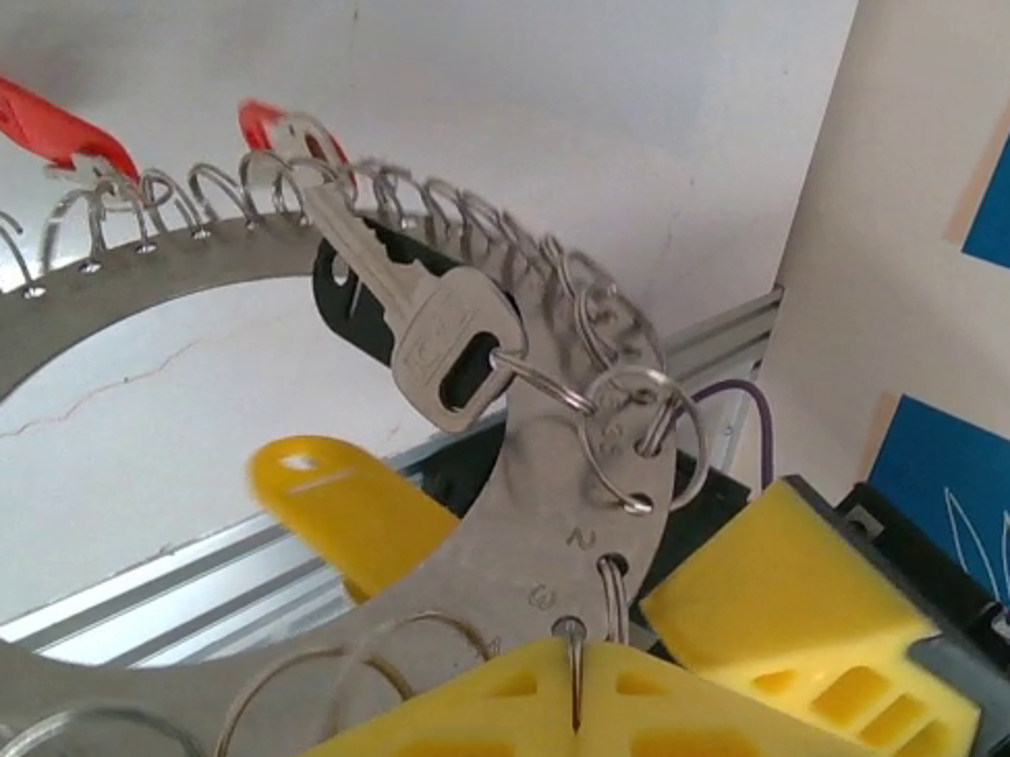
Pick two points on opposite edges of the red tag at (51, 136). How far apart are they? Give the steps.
Real span ≈ 1.3 cm
Edge pixels: (41, 157), (65, 111)
Span in pixels = √((65 - 41)² + (157 - 111)²) = 52 px
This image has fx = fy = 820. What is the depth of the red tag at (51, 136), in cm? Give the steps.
Depth = focal length × real span / span in pixels = 820 × 1.3 / 52 = 20.5 cm
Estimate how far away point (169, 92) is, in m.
0.238
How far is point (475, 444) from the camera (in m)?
0.435
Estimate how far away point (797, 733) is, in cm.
6.9
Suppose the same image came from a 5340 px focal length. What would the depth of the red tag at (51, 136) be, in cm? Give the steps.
Depth = focal length × real span / span in pixels = 5340 × 1.3 / 52 = 133.5 cm
